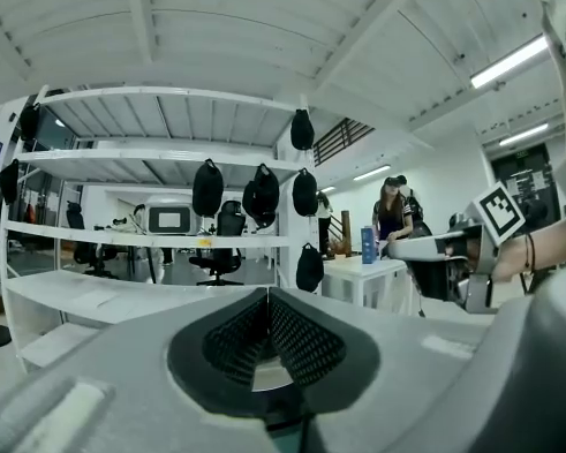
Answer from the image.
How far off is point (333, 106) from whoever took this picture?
I'd estimate 1.97 metres.
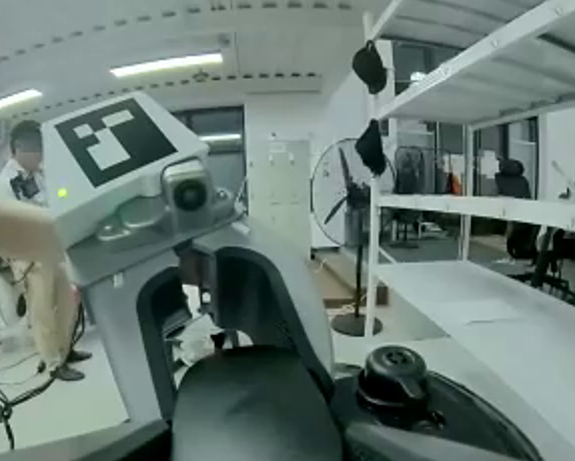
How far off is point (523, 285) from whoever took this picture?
I'd estimate 1.20 metres.
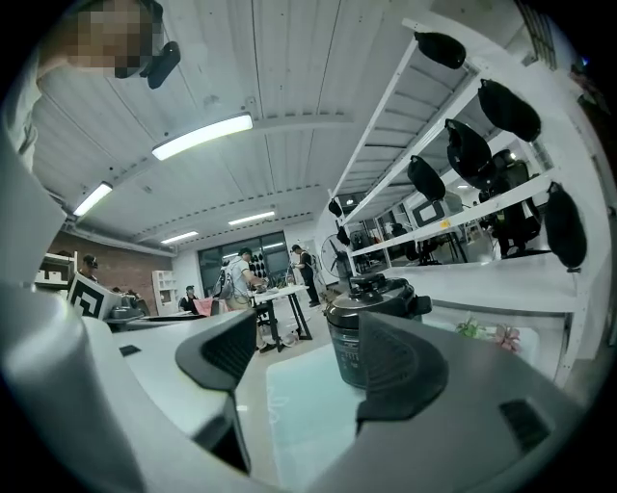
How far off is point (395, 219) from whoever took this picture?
I'd estimate 5.79 metres.
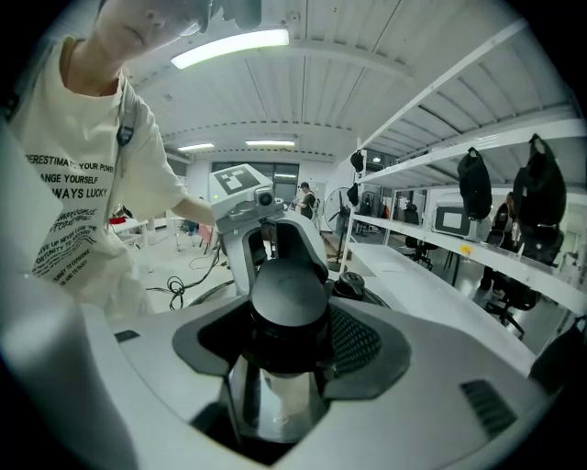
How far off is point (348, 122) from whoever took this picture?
I'd estimate 2.36 metres.
